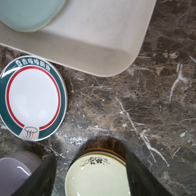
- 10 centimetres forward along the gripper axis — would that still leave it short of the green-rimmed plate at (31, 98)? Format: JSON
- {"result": true}
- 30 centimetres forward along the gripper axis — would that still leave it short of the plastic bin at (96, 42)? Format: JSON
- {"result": false}
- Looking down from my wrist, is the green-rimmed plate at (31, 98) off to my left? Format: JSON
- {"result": true}
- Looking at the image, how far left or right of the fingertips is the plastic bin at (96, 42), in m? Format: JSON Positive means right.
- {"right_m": 0.014}
